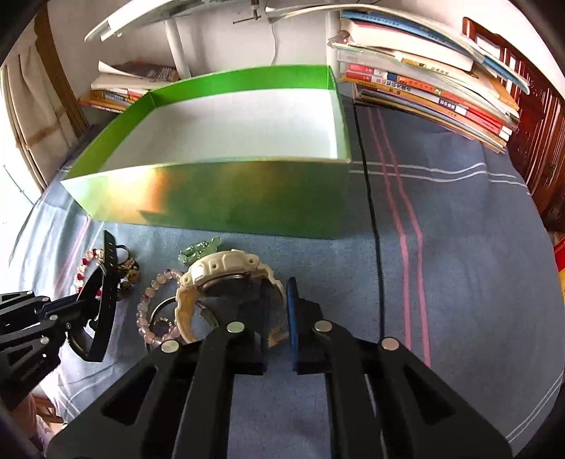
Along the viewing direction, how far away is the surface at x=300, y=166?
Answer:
The depth is 4.1 inches.
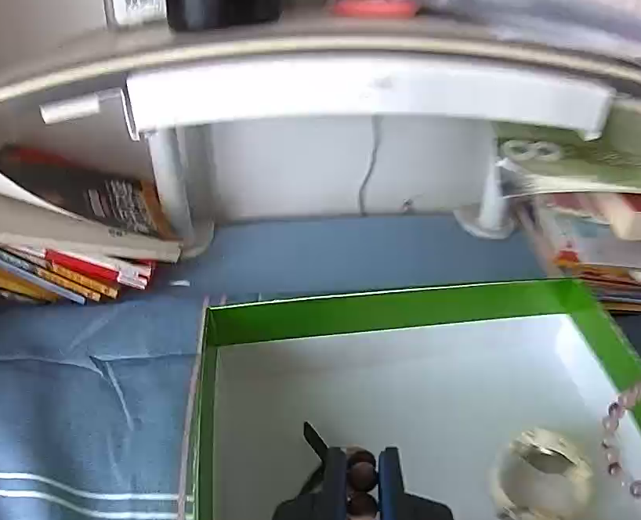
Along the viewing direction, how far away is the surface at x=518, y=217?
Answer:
The depth is 21.4 inches.
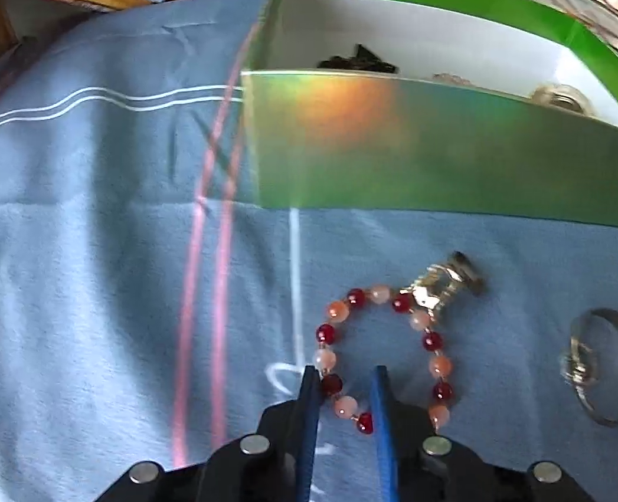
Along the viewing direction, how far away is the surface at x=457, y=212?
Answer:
The depth is 6.8 inches.
